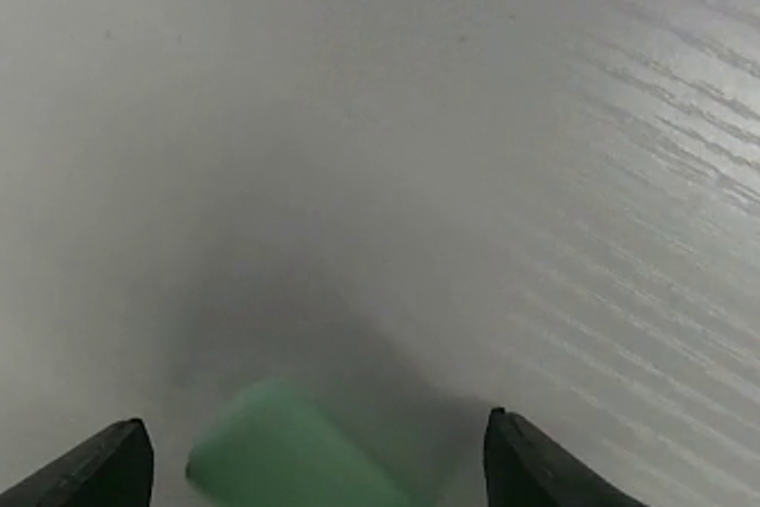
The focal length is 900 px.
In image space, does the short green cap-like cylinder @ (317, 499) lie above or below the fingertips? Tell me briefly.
In the picture, the short green cap-like cylinder @ (317, 499) is below the fingertips.
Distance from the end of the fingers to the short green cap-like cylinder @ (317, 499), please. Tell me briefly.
Around 1.1 centimeters to the short green cap-like cylinder @ (317, 499).
